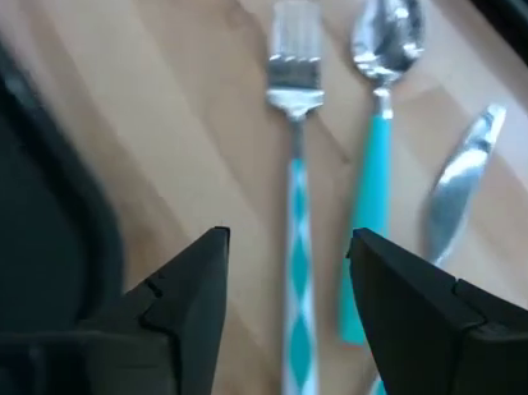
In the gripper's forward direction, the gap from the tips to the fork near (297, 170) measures 0.101 m.
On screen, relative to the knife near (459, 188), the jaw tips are lower.
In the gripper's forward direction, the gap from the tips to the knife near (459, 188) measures 0.107 m.
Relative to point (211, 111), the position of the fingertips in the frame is lower.
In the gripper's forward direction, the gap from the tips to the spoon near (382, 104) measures 0.133 m.
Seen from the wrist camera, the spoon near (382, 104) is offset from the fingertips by 0.058 m right.
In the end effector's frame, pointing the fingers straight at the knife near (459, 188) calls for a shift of 0.096 m right and 0.025 m down.
